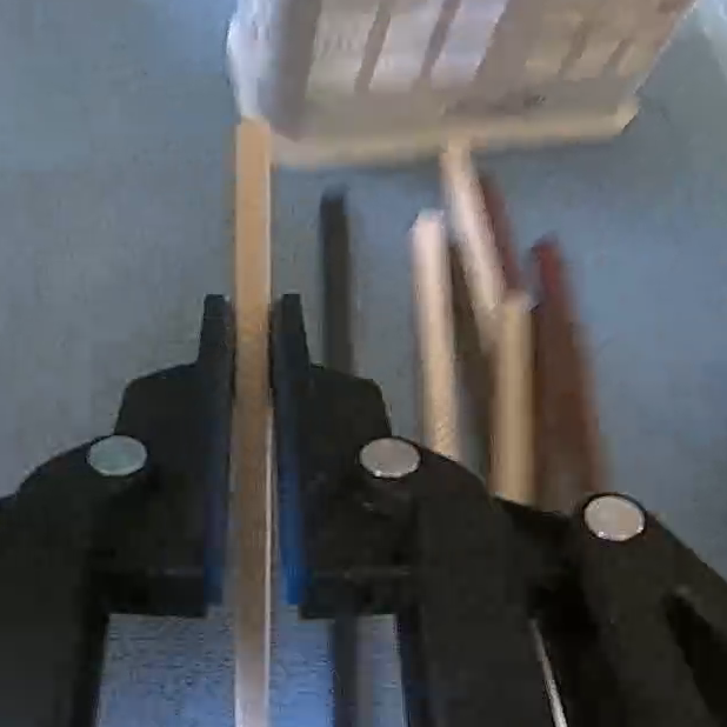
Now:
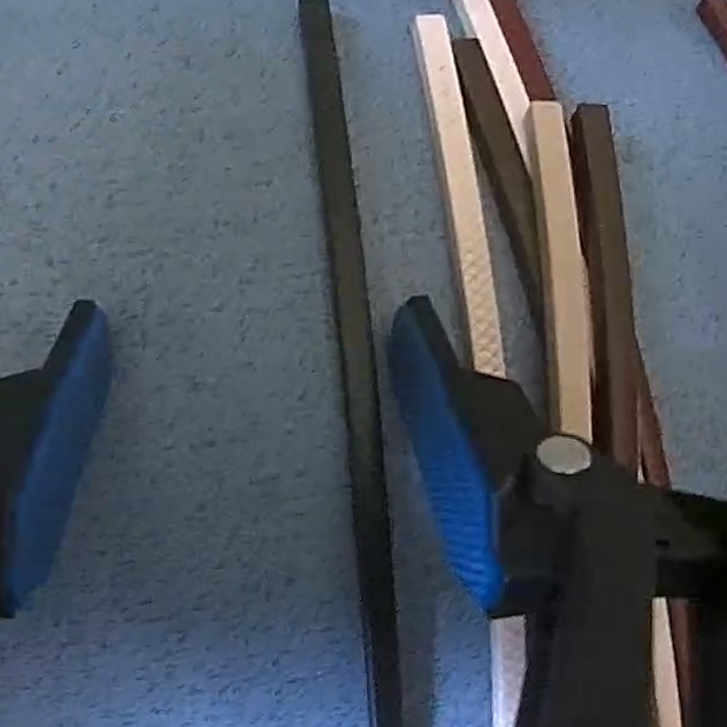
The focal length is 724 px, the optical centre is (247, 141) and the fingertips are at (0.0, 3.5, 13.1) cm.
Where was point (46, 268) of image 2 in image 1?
[101, 387]
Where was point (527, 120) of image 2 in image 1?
[497, 312]
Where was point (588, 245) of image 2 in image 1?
[535, 413]
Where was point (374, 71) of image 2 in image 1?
[377, 264]
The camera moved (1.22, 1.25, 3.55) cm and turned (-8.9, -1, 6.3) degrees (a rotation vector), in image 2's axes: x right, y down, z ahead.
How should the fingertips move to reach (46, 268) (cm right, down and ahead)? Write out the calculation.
Match in image 1: (101, 387)
Lens distortion: significant, but it mostly cancels in the depth
With the camera's turn undone = (101, 387) rotated by (8.9, 1, -6.3) degrees = (140, 280)
Shift in x = 140 - 46 = 94 px
Pixels from centre = 140 - 247 = -107 px
Depth = (focal length * move right - pixels from centre * move ahead) / shift = (724 * 1.22 - (-107) * 3.55) / 94 = (883.28 - (-379.85)) / 94 = 1263.13 / 94 = 13.4 cm
Right of the camera: about -3.9 cm
Down from the camera: about 2.4 cm
From the fingertips = (right, down, depth) - fingertips = (-3.9, 2.4, 13.4) - (0.0, 3.5, 13.1) = (-3.9, -1.1, 0.3) cm
Between the fingers? maybe
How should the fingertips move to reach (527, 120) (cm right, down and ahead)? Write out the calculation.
Match in image 1: (497, 312)
Lens distortion: too large to triangulate
Estimated depth: about 13.8 cm
Right of the camera: about 5.6 cm
Down from the camera: about -0.4 cm
From the fingertips = (right, down, depth) - fingertips = (5.6, -0.4, 13.8) - (0.0, 3.5, 13.1) = (5.6, -3.9, 0.7) cm
Between the fingers? no
